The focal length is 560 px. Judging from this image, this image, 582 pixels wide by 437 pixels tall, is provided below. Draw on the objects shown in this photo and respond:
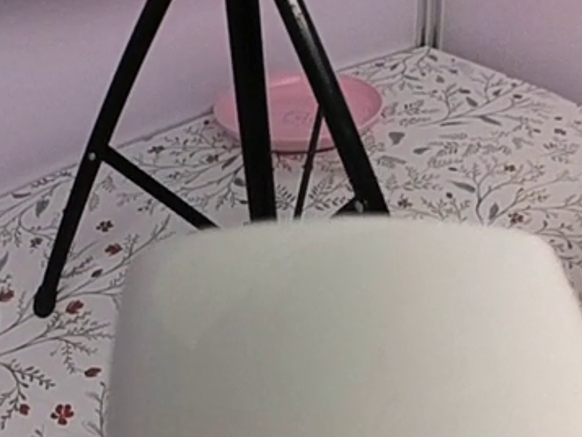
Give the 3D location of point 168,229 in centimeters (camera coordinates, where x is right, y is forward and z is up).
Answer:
(-11.1, 49.9, -0.9)

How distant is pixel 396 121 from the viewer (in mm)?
651

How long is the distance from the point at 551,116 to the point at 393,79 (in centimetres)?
22.5

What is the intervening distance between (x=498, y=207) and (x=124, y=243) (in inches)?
13.66

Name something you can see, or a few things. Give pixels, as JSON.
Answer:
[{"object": "metronome", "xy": [361, 400]}]

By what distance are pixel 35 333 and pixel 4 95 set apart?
29.6 centimetres

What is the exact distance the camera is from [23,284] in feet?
1.471

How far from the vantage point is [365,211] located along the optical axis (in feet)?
0.891

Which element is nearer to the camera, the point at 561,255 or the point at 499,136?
the point at 561,255

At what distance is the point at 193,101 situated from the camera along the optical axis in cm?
70.6

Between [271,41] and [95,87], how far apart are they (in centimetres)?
24.7

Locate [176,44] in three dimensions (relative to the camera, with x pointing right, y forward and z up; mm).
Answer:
(-141, 656, 215)

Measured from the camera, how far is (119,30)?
60.5 centimetres

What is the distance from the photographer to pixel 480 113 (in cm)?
66.4

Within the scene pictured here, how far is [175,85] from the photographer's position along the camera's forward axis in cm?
68.1

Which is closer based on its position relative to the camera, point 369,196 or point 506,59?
point 369,196

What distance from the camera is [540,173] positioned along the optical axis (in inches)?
21.52

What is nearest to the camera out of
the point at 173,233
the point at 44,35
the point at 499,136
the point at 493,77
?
the point at 173,233
